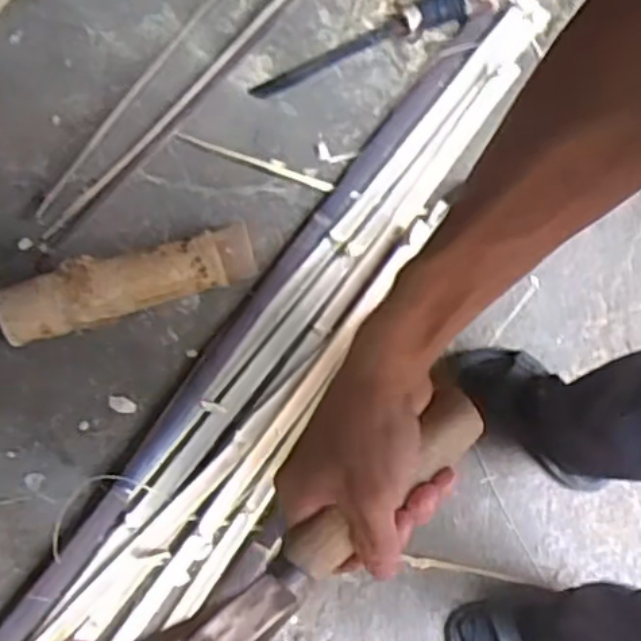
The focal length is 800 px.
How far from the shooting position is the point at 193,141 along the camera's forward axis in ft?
3.879

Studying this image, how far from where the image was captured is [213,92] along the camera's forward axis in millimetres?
1218

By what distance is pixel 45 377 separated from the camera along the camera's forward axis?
1.079 m

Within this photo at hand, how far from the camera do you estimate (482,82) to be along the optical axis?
123.4cm

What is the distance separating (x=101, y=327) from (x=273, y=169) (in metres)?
0.334

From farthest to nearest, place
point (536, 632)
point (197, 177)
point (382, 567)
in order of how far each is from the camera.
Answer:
1. point (197, 177)
2. point (536, 632)
3. point (382, 567)

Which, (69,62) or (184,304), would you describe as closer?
(184,304)

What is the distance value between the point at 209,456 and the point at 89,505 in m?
0.163

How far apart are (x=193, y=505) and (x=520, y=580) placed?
1.407 feet

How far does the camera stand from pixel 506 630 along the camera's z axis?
3.061 ft

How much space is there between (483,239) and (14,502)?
2.863 feet

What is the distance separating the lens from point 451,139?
3.931 ft

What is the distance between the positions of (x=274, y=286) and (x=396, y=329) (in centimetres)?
77.7

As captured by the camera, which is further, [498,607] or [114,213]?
[114,213]

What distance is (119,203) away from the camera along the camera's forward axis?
1165 mm

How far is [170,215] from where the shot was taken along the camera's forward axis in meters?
1.163

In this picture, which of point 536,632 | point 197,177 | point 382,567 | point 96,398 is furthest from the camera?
point 197,177

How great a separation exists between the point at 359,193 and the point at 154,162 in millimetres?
296

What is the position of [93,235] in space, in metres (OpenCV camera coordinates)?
(-0.319, -0.116, 1.148)

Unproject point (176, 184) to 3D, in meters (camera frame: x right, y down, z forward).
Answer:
(-0.206, -0.191, 1.174)

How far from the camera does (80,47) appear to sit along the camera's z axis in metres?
1.236

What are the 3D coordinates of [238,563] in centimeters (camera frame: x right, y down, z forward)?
(-10.5, 31.0, 99.0)
